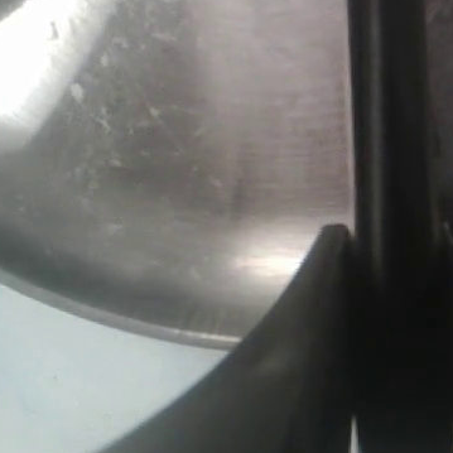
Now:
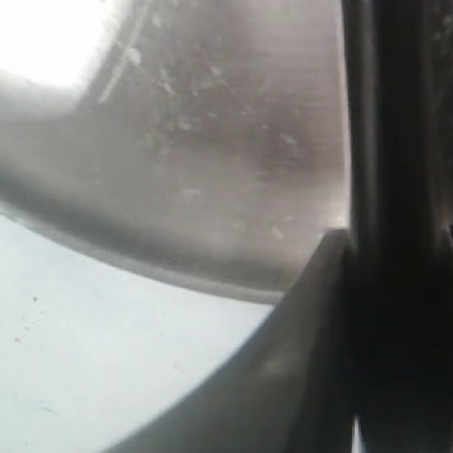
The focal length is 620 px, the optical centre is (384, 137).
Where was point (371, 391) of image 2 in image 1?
moved
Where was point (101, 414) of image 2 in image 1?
out of view
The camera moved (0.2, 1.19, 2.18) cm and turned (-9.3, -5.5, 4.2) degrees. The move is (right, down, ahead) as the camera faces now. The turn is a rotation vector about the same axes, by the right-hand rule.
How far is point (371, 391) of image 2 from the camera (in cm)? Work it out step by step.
In image 1: it moved, so can't triangulate
Depth by eye ≈ 10.6 cm
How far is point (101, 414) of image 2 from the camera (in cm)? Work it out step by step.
In image 1: out of view, so can't triangulate
Depth by eye ≈ 18.6 cm
